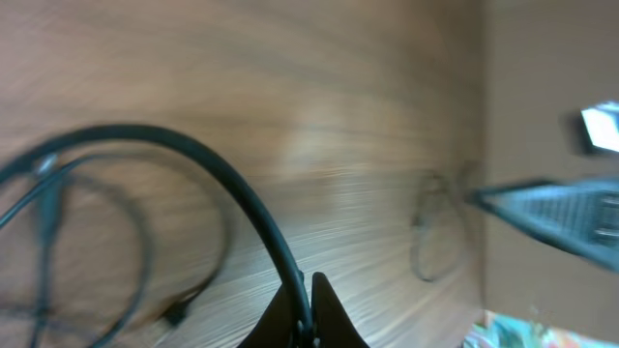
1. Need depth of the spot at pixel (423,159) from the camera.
50.6 centimetres
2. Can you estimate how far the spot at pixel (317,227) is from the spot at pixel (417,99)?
27.9 centimetres
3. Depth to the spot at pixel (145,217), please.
21.2 centimetres
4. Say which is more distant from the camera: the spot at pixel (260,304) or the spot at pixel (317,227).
the spot at pixel (317,227)
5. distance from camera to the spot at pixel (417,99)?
48.5 centimetres
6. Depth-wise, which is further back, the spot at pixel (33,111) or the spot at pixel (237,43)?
the spot at pixel (237,43)
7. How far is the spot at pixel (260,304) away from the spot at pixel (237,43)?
22.8 centimetres
